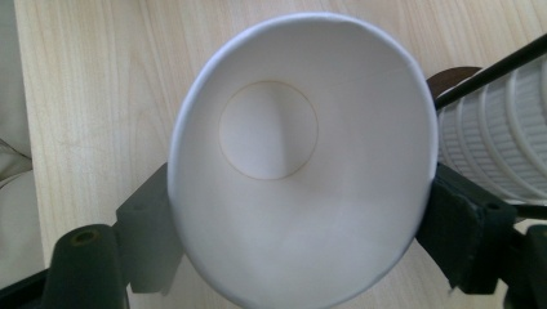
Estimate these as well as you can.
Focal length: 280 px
Input: Along the viewing direction, how far away is the cup near <290, 160>?
Output: 14.2 cm
Input: The spot at <385, 14> vs the spot at <401, 233>: how much deeper into the scene is the first?
Output: 12.3 cm
Input: Camera distance of the spot at <405, 232>?
Output: 8.3 cm
Input: camera to the spot at <457, 54> distance pls
Output: 20.5 cm
Input: camera to the spot at <428, 183> distance pls
Output: 8.1 cm
Input: Not the pixel distance, the real one: how far is the spot at <401, 233> from the spot at <428, 183>?
Output: 1.7 cm
